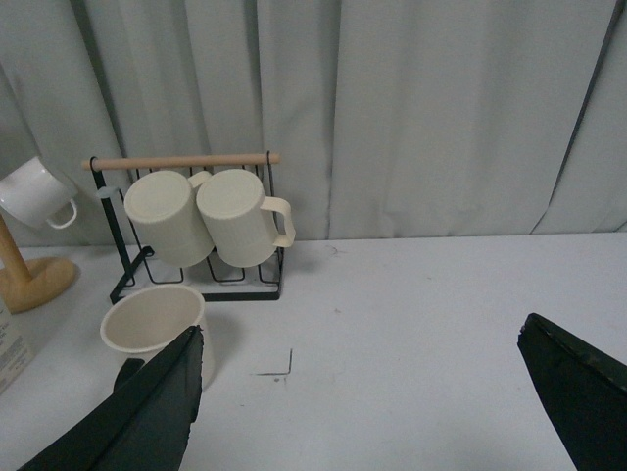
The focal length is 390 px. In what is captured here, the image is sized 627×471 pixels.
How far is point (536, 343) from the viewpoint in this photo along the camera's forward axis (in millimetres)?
90

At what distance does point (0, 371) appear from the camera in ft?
1.294

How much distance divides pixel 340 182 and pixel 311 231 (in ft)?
0.346

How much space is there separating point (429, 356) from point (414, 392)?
0.175 ft

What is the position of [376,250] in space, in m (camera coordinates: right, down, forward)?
(0.098, 0.016, 0.614)

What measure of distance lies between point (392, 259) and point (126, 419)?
0.542 metres

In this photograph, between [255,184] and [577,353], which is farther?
[255,184]

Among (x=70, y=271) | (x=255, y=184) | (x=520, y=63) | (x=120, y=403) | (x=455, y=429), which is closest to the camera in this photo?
(x=120, y=403)

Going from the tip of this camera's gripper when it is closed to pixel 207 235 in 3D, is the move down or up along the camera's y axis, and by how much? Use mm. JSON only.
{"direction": "up", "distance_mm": 29}

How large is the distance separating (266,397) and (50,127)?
1.473ft

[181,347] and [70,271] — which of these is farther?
[70,271]

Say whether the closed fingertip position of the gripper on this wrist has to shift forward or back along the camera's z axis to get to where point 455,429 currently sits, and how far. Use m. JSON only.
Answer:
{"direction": "forward", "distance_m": 0.253}

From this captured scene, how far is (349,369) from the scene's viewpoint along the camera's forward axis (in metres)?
0.414

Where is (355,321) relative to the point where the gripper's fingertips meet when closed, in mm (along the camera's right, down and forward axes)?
(42, 77, 377)

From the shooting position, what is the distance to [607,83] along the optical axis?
481mm

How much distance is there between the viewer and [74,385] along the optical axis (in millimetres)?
404

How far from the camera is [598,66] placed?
1.572 feet

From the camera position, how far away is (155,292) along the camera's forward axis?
1.323ft

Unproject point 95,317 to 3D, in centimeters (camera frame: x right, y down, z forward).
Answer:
(-27.9, 9.9, 49.5)

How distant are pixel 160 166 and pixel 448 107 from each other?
376mm

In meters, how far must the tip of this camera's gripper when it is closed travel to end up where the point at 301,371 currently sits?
0.334

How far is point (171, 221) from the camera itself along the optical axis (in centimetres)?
41.8

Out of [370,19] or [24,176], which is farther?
[24,176]

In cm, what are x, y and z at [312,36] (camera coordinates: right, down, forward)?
(-0.2, -24.2, 46.2)

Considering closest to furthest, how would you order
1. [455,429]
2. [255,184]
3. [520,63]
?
[455,429] < [255,184] < [520,63]

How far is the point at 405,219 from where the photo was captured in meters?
0.617

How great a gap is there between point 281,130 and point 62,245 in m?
0.432
